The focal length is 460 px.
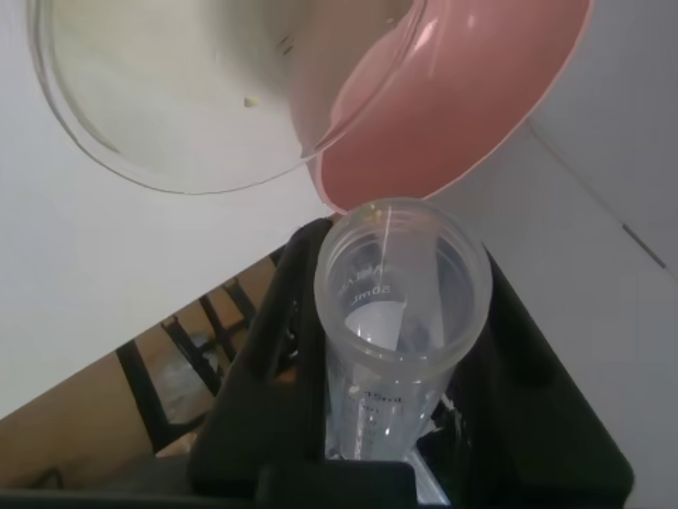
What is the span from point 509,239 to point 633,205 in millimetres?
121

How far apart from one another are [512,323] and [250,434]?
0.052m

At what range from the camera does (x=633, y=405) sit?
1.366 feet

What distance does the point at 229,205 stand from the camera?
12.17 inches

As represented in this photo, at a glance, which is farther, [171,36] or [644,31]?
[644,31]

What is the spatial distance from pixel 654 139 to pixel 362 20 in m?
0.235

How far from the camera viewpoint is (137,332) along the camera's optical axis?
0.380 m

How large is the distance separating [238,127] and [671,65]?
246 mm

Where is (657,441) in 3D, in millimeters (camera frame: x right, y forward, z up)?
(292, 410, -172)

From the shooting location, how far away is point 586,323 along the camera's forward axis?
1.393 feet

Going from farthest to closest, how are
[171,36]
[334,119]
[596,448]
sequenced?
[171,36] → [334,119] → [596,448]

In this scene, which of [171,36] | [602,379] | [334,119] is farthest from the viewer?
[602,379]

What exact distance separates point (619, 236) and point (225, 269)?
329 millimetres

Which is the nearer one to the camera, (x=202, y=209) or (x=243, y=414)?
(x=243, y=414)

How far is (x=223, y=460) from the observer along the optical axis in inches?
2.59

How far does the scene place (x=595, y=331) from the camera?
16.59 inches

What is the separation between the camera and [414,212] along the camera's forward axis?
101mm

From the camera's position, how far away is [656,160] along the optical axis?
302 mm

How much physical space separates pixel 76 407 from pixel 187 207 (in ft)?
4.776

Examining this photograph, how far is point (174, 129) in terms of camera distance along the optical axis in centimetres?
23.2

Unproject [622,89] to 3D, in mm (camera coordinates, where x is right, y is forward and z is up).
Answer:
(184, 294, 107)

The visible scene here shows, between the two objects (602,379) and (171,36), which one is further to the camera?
(602,379)

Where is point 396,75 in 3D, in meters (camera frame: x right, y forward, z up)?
(0.033, 0.266, 0.103)
